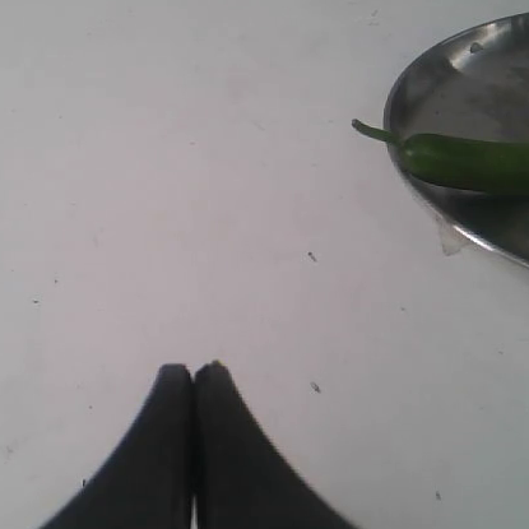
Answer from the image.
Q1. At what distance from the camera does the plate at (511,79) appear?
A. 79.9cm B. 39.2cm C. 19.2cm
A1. B. 39.2cm

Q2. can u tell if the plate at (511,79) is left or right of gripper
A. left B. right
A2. B. right

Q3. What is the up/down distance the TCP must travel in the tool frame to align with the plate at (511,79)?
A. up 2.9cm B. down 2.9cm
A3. A. up 2.9cm

